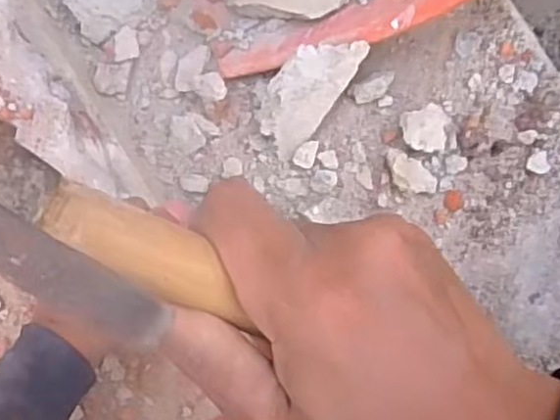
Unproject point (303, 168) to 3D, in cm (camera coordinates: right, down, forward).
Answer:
(2.0, -3.6, 63.2)

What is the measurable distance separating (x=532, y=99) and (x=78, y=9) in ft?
1.38

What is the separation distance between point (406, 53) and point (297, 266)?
503 millimetres

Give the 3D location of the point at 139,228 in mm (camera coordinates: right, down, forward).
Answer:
(-36, 5, 175)

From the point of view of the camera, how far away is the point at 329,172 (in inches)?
24.78

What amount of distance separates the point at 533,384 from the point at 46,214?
0.502 ft

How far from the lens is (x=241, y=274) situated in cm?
18.8

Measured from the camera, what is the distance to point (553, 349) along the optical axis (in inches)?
24.46

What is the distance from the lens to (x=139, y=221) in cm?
17.5

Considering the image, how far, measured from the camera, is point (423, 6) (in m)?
0.57

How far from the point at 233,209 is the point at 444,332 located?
0.228 feet

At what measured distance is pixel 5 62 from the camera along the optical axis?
506mm

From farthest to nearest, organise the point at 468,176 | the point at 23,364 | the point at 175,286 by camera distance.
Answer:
1. the point at 468,176
2. the point at 23,364
3. the point at 175,286

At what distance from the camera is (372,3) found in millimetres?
616

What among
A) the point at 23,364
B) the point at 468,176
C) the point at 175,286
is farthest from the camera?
the point at 468,176

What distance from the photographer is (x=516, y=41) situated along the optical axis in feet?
2.10

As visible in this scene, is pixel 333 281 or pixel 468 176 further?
pixel 468 176

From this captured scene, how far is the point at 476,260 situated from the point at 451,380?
1.449 feet

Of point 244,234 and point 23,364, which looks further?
point 23,364

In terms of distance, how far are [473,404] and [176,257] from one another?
0.315 ft

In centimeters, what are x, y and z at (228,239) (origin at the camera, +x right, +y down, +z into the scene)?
(-1.4, 0.8, 19.1)

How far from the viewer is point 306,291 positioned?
18.0 centimetres
